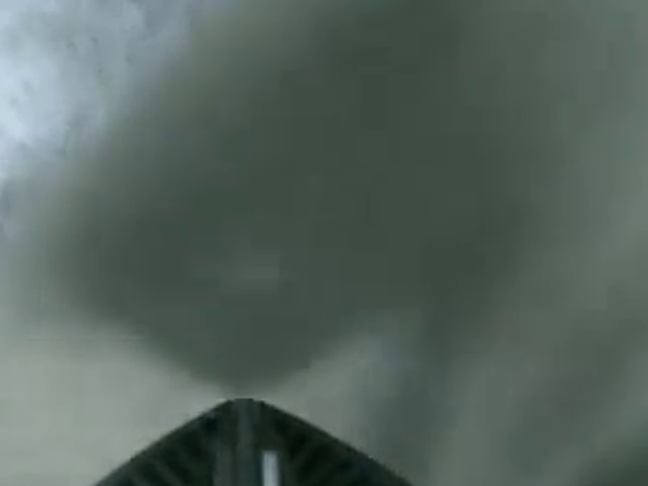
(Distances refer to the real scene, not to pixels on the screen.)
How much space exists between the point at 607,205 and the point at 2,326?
9.4 centimetres

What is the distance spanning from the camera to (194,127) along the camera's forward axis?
0.12 m

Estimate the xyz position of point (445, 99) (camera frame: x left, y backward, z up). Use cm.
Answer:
(-1.7, -11.8, 2.0)

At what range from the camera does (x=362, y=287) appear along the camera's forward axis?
0.13m

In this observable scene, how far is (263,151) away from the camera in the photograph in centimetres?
11.9

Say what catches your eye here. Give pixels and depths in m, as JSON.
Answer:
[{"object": "olive shirt", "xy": [496, 205], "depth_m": 0.123}]

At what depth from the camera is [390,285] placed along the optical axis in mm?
126

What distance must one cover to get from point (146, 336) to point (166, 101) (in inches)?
1.39

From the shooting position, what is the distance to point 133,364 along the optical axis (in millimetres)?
128

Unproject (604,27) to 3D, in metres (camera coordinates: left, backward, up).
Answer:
(-0.038, -0.116, 0.029)

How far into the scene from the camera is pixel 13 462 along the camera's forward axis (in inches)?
5.25

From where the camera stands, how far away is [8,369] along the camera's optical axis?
0.13m

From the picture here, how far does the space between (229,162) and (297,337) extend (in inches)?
1.14

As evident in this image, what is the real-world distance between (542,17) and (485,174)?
2.2cm

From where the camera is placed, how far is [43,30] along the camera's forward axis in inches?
4.84
